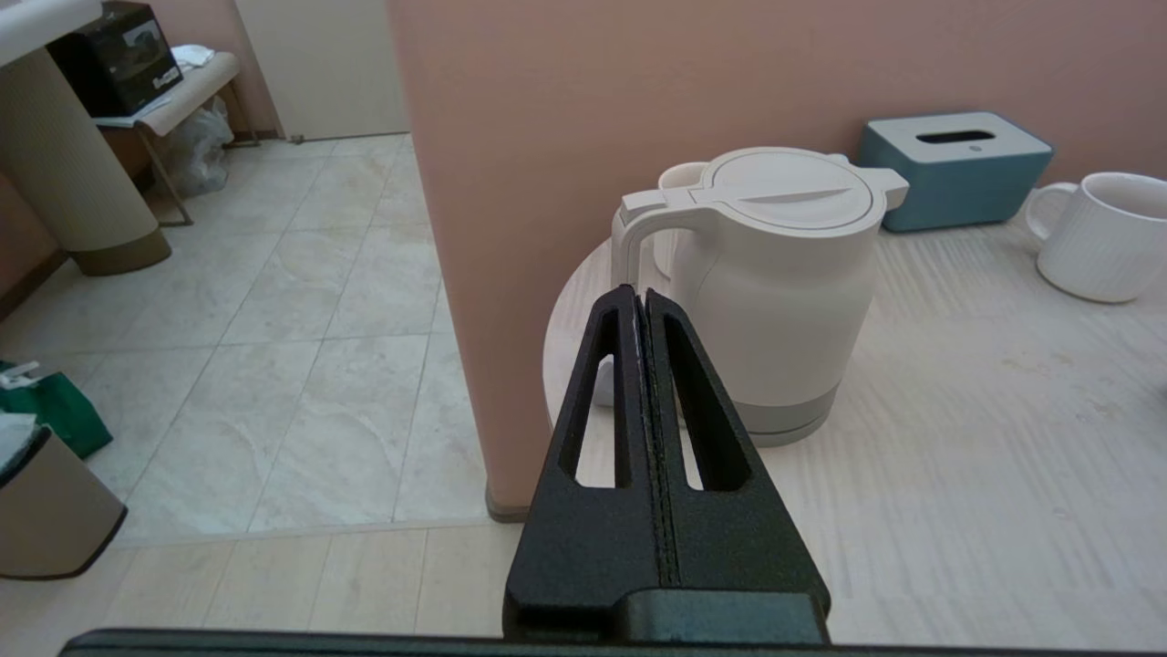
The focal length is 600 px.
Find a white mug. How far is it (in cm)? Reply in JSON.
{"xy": [1104, 249], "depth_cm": 55.6}
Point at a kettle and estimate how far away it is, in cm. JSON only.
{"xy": [779, 213], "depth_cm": 37.9}
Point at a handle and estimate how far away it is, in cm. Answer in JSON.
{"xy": [1068, 188], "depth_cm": 59.2}
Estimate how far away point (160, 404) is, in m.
1.57
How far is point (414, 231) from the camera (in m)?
2.13
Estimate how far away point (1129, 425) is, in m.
0.47
